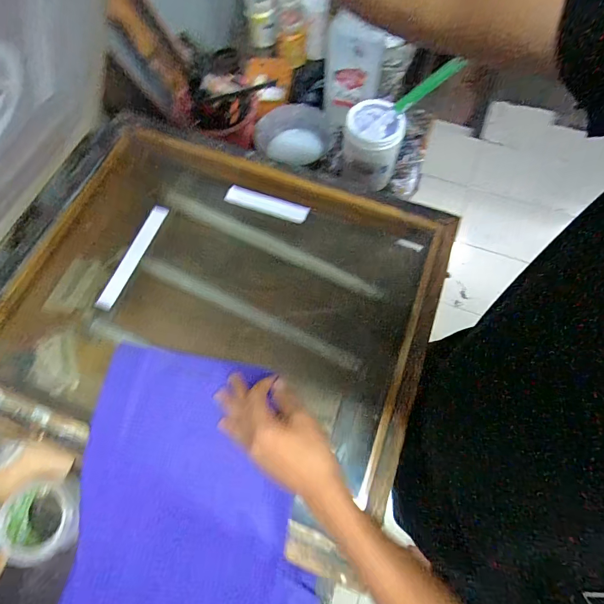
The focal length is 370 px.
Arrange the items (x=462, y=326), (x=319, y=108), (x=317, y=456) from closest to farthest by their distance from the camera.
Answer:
(x=317, y=456) < (x=319, y=108) < (x=462, y=326)

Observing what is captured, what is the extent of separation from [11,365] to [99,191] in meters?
0.302

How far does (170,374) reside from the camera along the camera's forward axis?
1.576 ft

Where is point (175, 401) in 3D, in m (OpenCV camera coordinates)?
(-0.166, 0.131, 0.481)

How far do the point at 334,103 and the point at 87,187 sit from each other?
0.502 m

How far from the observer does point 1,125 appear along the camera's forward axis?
1.080ft

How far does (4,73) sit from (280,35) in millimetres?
710

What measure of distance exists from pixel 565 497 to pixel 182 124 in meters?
0.827

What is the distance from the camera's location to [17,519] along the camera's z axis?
50.9 centimetres

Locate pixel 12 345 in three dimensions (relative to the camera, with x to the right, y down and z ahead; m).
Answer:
(-0.433, 0.065, 0.547)

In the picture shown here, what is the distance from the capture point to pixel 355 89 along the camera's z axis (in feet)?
2.370

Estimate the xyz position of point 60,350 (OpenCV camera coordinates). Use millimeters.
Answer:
(-379, 77, 574)

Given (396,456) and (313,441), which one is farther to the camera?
(396,456)

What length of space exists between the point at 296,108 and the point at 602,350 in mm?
677

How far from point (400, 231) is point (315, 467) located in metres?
0.386

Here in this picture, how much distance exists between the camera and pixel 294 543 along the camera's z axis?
15.96 inches

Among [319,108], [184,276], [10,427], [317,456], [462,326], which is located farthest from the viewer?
[462,326]

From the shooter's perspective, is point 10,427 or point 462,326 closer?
point 10,427

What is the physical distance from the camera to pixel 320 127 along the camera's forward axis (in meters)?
0.777

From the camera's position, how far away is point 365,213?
1.870 feet

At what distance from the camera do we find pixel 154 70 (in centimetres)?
73.3

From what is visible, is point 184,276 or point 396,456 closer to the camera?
point 396,456

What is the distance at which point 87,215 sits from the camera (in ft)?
2.014
